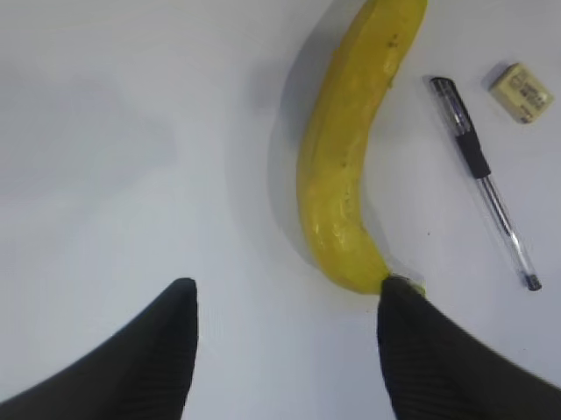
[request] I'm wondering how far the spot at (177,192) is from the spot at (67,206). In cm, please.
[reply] Approximately 6.2 centimetres
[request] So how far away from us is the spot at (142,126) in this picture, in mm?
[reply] Approximately 251 millimetres
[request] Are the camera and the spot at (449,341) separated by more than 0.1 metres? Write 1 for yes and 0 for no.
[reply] 0
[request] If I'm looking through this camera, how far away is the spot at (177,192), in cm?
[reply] Approximately 25.5 centimetres
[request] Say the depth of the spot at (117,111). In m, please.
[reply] Approximately 0.249 metres
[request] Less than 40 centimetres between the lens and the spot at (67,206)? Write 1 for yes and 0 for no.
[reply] 1
